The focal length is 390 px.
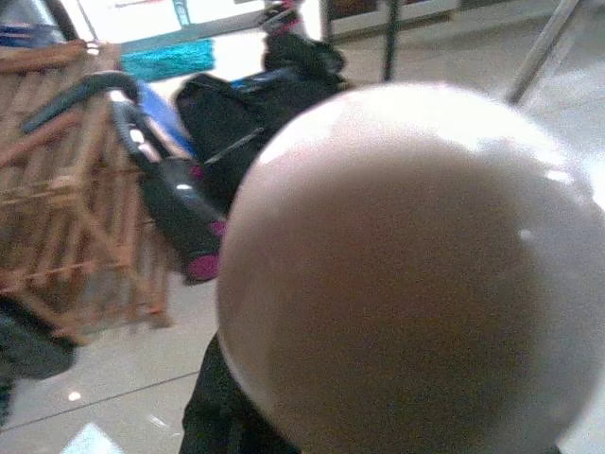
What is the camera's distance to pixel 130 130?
0.785 meters

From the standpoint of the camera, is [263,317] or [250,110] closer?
[263,317]

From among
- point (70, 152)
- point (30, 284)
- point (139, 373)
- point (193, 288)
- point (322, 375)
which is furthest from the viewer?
point (193, 288)

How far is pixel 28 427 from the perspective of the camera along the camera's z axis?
79.1 cm

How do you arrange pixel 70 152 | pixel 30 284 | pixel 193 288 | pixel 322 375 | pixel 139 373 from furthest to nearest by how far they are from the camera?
pixel 193 288, pixel 139 373, pixel 30 284, pixel 70 152, pixel 322 375

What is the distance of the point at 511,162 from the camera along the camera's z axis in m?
0.062

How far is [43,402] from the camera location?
81.9cm

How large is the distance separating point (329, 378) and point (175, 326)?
0.922 m

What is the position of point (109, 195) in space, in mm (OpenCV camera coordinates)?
(-431, -67, 838)

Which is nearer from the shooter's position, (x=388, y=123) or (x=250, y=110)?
(x=388, y=123)

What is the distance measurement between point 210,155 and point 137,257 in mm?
299

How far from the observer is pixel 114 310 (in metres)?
0.912

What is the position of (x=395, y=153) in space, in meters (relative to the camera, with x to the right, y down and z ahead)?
(0.014, -0.011, 0.060)

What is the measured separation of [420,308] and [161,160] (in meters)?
0.891

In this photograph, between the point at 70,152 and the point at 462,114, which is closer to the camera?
the point at 462,114

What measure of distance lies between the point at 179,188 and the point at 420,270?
0.837 meters

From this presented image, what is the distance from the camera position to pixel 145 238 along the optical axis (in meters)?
0.948

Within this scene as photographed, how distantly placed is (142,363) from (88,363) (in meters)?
0.128

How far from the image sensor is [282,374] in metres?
0.061

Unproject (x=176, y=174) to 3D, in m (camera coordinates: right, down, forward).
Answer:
(-0.286, -0.113, 0.845)

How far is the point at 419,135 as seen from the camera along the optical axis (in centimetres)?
6.2

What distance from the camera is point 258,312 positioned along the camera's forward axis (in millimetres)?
63

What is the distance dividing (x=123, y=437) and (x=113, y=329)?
24.8 centimetres
